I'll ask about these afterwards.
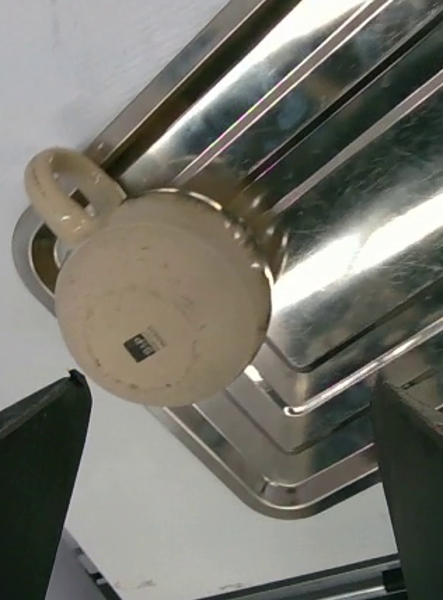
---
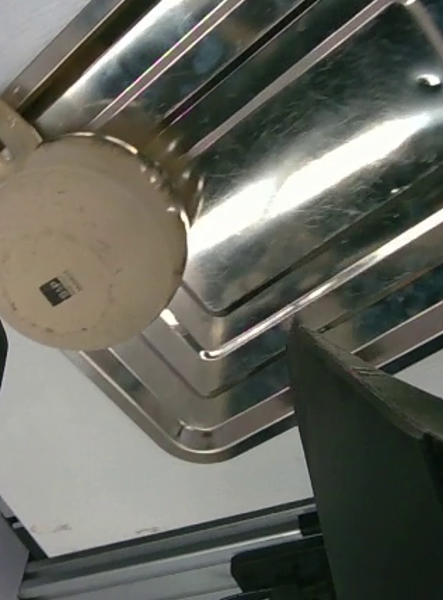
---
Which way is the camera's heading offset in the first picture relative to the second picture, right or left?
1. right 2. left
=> 2
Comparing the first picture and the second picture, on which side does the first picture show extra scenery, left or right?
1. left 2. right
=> 1
